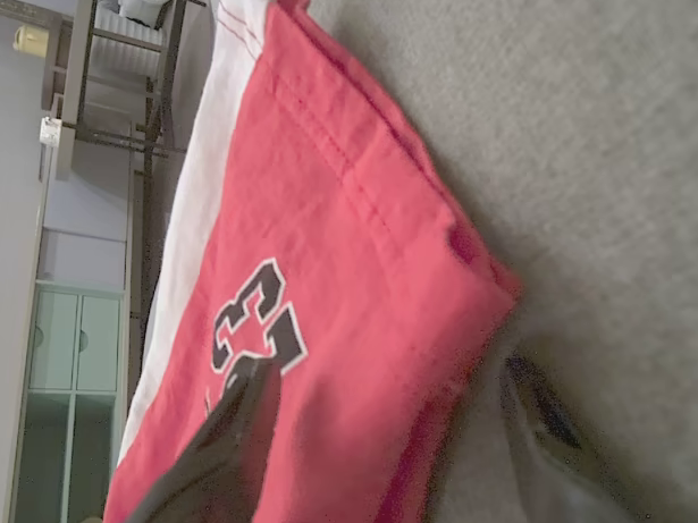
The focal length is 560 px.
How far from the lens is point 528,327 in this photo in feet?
0.322

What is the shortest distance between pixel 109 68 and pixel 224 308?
3.403 metres

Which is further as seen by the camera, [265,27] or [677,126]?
[265,27]

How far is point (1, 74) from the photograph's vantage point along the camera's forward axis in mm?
2972

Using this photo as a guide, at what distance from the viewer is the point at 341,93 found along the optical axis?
158 mm

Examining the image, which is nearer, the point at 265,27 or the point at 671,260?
the point at 671,260

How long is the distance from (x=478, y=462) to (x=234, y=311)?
0.108 m

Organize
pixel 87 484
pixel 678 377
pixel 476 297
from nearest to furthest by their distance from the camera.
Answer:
pixel 678 377
pixel 476 297
pixel 87 484

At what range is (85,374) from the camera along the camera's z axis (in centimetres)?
206.6

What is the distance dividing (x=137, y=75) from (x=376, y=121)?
135.93 inches

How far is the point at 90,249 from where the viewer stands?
2331 mm

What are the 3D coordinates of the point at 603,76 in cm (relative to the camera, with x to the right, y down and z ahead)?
(4.1, -3.0, 9.1)

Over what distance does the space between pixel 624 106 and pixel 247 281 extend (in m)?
0.126

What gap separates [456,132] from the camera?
124mm

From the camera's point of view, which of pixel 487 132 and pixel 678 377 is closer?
pixel 678 377

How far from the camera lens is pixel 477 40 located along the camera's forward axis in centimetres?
12.3

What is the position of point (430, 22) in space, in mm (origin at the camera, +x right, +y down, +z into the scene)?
(20, -57, 141)

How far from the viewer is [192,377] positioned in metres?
0.220

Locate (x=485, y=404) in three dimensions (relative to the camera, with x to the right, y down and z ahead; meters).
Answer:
(0.026, 0.028, 0.105)

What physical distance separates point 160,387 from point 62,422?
2.039 meters

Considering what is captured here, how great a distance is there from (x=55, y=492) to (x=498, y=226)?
7.129 ft

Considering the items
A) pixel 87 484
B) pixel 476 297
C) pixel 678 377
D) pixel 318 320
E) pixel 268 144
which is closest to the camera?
pixel 678 377

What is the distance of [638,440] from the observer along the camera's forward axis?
3.03 inches
